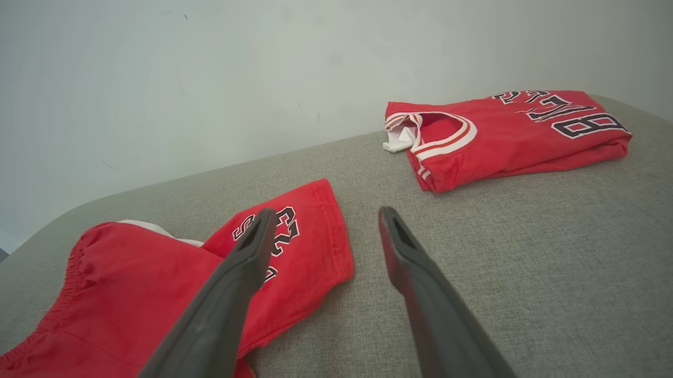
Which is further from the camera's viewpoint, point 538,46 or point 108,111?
point 108,111

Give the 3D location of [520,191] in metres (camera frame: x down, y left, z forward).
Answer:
(0.004, -0.154, 0.214)

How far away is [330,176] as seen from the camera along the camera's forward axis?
0.997 feet

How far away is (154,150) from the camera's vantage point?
59.1cm

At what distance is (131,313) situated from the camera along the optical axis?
0.620ft

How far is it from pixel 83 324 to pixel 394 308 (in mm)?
240

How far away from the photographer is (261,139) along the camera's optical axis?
56.7 centimetres

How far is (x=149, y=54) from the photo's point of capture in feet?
1.566

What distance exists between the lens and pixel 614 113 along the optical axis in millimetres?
294

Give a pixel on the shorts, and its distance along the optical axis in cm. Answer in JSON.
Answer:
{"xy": [131, 284], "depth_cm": 19.7}

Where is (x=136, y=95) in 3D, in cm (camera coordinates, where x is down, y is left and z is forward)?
(-18.9, 41.5, 52.1)

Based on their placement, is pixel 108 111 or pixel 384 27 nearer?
pixel 384 27

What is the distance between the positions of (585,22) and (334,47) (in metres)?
0.437

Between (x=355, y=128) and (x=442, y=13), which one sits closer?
(x=442, y=13)

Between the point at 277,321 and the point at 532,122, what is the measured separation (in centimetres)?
28.7

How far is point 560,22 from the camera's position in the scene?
422 mm

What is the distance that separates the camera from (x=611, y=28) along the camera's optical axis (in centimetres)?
41.7

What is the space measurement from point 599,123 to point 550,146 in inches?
2.30
